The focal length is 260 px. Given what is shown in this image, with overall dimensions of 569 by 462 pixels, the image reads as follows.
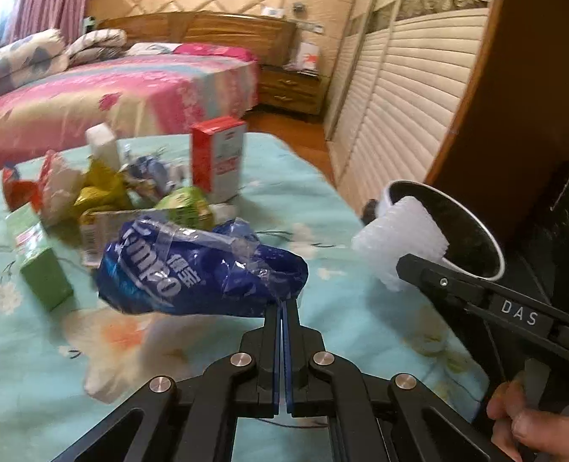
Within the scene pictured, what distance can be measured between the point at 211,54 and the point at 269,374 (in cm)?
198.3

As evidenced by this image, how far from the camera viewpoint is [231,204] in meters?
0.28

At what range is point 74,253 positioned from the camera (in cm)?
18.8

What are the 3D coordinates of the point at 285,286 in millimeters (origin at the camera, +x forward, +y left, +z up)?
(114, -1, -24)

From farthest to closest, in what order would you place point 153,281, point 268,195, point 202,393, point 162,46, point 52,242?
point 162,46 > point 268,195 > point 52,242 > point 153,281 > point 202,393

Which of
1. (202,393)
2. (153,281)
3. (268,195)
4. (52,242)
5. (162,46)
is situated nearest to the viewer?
(202,393)

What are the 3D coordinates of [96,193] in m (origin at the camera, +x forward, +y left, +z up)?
(0.200, 0.172, 0.037)

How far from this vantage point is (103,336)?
14.0 cm

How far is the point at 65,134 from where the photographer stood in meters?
0.51

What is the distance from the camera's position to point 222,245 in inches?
4.36

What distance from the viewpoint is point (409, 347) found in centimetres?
17.5

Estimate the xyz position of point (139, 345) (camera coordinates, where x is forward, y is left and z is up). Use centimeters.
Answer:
(14.1, 9.3, -7.3)

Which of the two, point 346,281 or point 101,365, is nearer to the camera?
point 101,365

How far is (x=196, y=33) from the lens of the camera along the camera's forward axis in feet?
5.64

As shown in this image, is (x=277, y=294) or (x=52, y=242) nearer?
(x=277, y=294)

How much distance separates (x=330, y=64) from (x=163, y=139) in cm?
206.7

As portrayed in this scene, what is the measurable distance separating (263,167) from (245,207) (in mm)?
100

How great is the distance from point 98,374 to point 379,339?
0.20 m

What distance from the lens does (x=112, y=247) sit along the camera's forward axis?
4.06 inches

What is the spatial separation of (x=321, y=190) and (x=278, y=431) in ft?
0.92

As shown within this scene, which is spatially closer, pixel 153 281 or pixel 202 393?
pixel 202 393

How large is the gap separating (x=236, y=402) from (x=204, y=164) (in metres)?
0.21

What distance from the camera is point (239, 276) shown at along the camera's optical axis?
107mm
